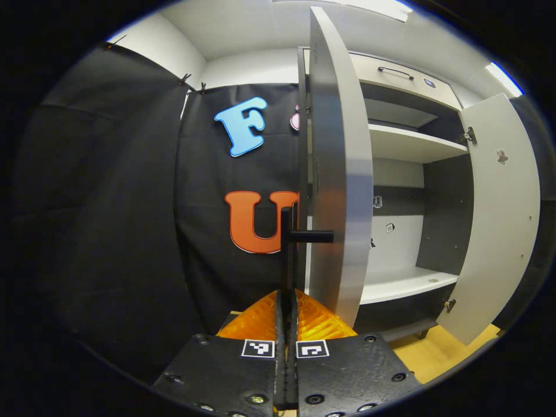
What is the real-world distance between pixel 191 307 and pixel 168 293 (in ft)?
0.618

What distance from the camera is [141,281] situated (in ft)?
1.662

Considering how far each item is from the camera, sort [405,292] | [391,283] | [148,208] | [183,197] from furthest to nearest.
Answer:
1. [183,197]
2. [148,208]
3. [391,283]
4. [405,292]

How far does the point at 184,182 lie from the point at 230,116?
42.4 cm

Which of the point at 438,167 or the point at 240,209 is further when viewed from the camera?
the point at 240,209

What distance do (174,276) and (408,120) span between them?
1.191 m

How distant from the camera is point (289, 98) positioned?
804 mm

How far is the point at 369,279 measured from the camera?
52.2 centimetres

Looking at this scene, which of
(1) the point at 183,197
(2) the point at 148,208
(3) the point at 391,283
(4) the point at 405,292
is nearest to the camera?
(4) the point at 405,292

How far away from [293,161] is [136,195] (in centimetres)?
67.1

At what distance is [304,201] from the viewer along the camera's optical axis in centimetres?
31.6

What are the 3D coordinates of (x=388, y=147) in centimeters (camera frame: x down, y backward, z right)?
(-20.1, -43.9, 31.4)

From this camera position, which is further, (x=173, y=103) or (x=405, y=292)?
(x=173, y=103)

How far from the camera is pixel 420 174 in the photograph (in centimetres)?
55.6

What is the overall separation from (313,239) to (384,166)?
0.611 metres

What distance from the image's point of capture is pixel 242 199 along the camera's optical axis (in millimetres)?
804

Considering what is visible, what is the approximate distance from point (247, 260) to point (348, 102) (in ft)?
2.645

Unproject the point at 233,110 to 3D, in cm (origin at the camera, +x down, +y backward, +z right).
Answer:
(-55.7, -79.7, -23.4)

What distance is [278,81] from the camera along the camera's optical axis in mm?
820

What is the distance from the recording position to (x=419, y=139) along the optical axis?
0.327 meters

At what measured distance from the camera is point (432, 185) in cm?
50.6

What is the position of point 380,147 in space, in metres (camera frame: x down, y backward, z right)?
(-0.202, -0.446, 0.291)

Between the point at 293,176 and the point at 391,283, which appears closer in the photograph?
the point at 391,283
